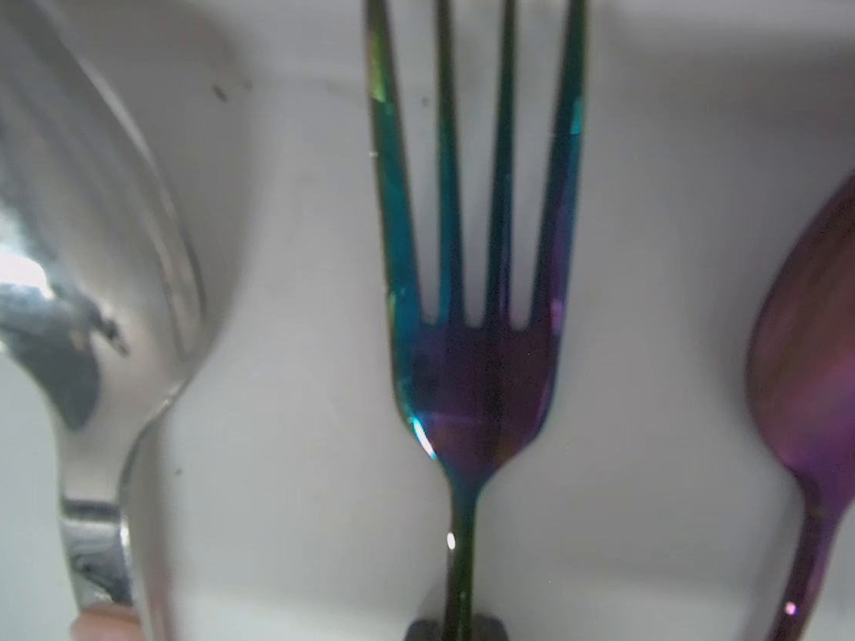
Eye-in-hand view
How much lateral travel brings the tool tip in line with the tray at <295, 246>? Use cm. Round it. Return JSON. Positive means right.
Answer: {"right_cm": -3}
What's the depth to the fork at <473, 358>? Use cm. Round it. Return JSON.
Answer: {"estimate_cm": 7}
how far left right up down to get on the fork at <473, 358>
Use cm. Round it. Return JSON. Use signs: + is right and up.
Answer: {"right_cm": 0, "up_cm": 5}
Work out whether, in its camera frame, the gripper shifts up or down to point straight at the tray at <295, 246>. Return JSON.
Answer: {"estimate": "up"}
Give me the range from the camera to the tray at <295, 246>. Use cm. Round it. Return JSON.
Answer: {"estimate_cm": 7}
